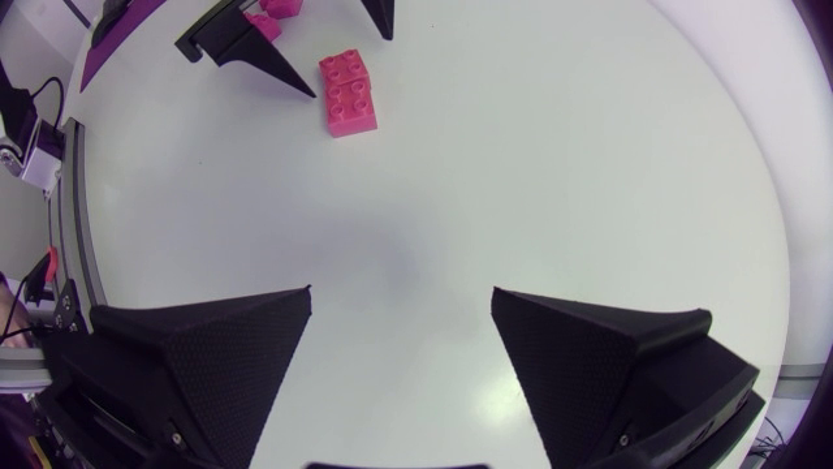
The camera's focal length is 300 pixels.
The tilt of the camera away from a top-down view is 11°.
